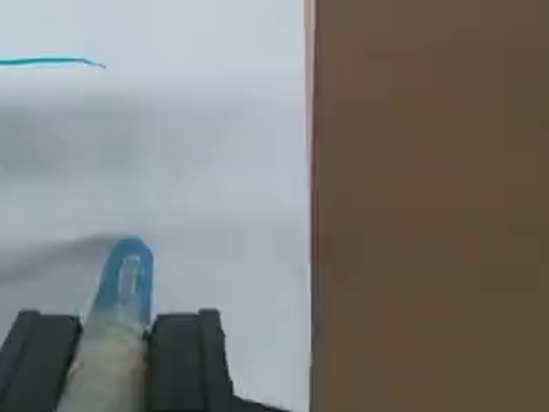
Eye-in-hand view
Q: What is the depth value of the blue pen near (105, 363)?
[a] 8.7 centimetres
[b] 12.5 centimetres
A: b
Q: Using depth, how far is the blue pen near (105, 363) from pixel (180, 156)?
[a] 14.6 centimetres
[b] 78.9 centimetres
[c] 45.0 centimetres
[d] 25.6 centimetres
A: a
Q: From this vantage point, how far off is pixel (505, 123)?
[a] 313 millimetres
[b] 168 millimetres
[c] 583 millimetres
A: a
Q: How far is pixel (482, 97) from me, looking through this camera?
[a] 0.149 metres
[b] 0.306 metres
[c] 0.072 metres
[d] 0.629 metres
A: b
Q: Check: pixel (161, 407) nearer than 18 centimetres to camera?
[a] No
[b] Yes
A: b
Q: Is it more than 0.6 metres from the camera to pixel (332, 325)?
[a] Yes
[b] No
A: b
